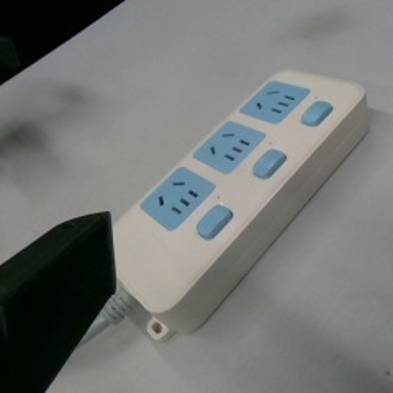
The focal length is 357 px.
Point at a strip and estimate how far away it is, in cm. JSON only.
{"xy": [246, 192], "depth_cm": 18.1}
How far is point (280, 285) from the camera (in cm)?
17.5
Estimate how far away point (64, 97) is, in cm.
41.7
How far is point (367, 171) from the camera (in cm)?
20.1
